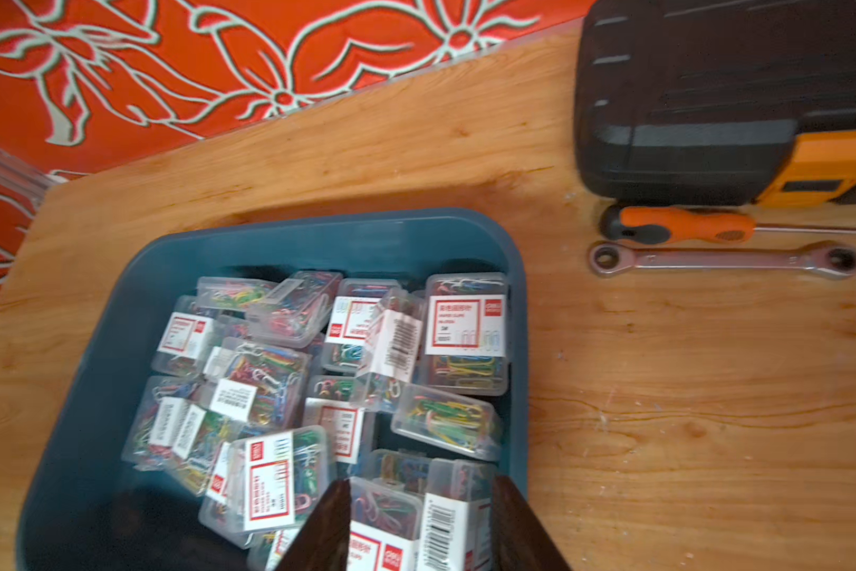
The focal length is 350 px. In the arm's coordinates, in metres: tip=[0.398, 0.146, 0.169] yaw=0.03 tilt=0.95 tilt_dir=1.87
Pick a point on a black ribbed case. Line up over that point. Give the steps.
Black ribbed case: pixel (721, 85)
Where the gripper would land: (508, 484)
Gap right in the image ≈ 0.147 m
Gap up in the image ≈ 0.191 m
Image right, in the arm's axes = (cos(yaw), sin(yaw)) = (cos(0.03), sin(0.03)) = (1.000, 0.030)
Image up, in the arm's axes = (-sin(yaw), cos(yaw)) = (-0.030, 1.000)
Move = gap right · image right + gap up · image up = 0.147 · (1.000, 0.030) + 0.191 · (-0.030, 1.000) = (0.141, 0.195) m
Goal = tip + move = (0.398, 0.146) + (0.141, 0.195) = (0.539, 0.341) m
Distance to move = √(0.141² + 0.195²) = 0.241 m
Lined up before the move (within 0.02 m)? 0.241 ≥ 0.02, so no
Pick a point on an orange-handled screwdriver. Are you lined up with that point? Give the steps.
Orange-handled screwdriver: pixel (694, 230)
Where the gripper would land: (508, 484)
Gap right in the image ≈ 0.132 m
Gap up in the image ≈ 0.137 m
Image right, in the arm's axes = (cos(yaw), sin(yaw)) = (cos(0.03), sin(0.03)) = (1.000, 0.030)
Image up, in the arm's axes = (-sin(yaw), cos(yaw)) = (-0.030, 1.000)
Move = gap right · image right + gap up · image up = 0.132 · (1.000, 0.030) + 0.137 · (-0.030, 1.000) = (0.128, 0.141) m
Goal = tip + move = (0.398, 0.146) + (0.128, 0.141) = (0.526, 0.287) m
Distance to move = √(0.128² + 0.141²) = 0.190 m
Lined up (within 0.02 m)? 0.190 ≥ 0.02, so no
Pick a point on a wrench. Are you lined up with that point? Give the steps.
Wrench: pixel (721, 257)
Where the gripper would land: (508, 484)
Gap right in the image ≈ 0.147 m
Gap up in the image ≈ 0.123 m
Image right, in the arm's axes = (cos(yaw), sin(yaw)) = (cos(0.03), sin(0.03)) = (1.000, 0.030)
Image up, in the arm's axes = (-sin(yaw), cos(yaw)) = (-0.030, 1.000)
Move = gap right · image right + gap up · image up = 0.147 · (1.000, 0.030) + 0.123 · (-0.030, 1.000) = (0.143, 0.127) m
Goal = tip + move = (0.398, 0.146) + (0.143, 0.127) = (0.541, 0.273) m
Distance to move = √(0.143² + 0.127²) = 0.191 m
Lined up (within 0.02 m)? 0.191 ≥ 0.02, so no
